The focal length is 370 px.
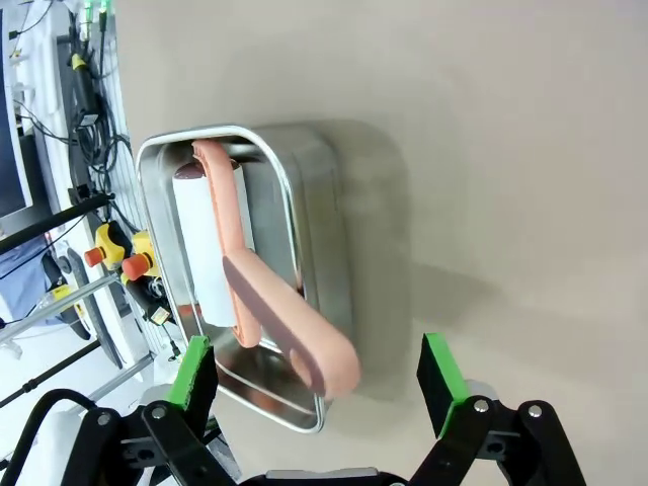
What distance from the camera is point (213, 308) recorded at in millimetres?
237

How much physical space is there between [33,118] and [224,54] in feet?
3.232

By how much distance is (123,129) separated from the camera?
1.895 feet

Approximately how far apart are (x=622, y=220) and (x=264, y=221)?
201 mm

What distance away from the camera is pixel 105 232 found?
2.268 feet

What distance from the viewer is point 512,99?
13.1 centimetres

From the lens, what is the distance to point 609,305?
134mm

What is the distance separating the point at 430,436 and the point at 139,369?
36.02 inches

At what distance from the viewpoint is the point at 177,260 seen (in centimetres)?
23.9

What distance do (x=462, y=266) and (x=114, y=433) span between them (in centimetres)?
16.2

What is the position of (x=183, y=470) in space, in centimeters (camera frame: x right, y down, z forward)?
(-3.3, 5.1, 7.0)

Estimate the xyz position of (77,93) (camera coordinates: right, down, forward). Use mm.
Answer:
(-473, -298, 547)

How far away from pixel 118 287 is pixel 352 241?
2.822 ft

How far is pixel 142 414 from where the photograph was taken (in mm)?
89

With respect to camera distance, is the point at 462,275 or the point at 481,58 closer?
the point at 481,58

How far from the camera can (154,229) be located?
0.223 metres

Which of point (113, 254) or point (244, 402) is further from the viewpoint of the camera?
point (113, 254)

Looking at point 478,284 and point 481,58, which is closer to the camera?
point 481,58

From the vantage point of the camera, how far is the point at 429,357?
12.5 centimetres

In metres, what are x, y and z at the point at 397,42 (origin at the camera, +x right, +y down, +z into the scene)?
(0.034, -0.095, 0.149)

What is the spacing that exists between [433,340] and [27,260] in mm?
2020

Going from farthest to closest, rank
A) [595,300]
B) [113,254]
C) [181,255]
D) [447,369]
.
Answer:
[113,254]
[181,255]
[595,300]
[447,369]

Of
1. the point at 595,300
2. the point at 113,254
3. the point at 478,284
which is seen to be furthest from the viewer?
the point at 113,254
